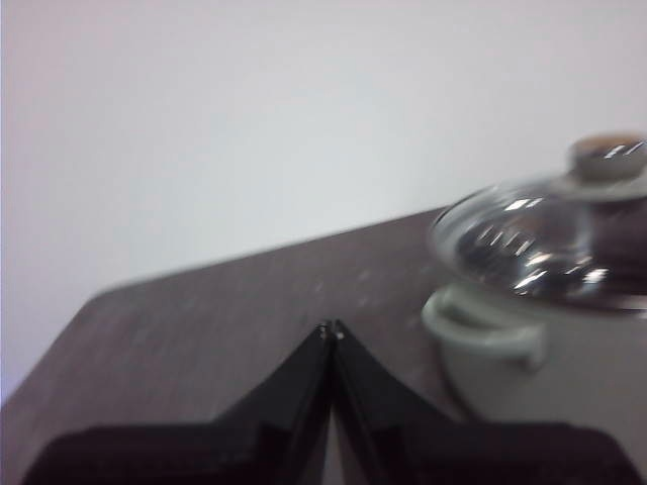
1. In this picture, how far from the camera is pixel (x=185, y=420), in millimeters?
435 mm.
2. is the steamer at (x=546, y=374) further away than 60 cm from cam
no
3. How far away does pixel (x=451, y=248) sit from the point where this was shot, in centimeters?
Around 33.0 cm.
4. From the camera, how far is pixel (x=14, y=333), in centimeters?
I'd say 77.6 cm.
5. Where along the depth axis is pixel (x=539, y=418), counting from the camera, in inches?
Roughly 10.8 in from the viewpoint.
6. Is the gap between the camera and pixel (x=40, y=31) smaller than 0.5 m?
no
